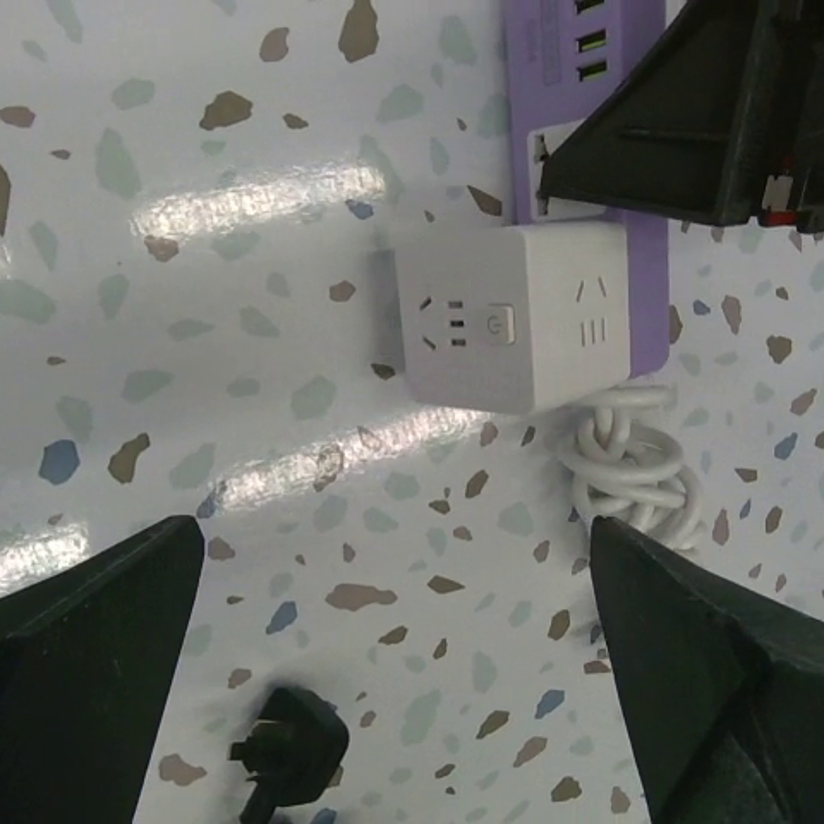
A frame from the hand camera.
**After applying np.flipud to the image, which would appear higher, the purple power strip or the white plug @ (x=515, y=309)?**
the white plug

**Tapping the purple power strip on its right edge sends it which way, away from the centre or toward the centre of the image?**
toward the centre

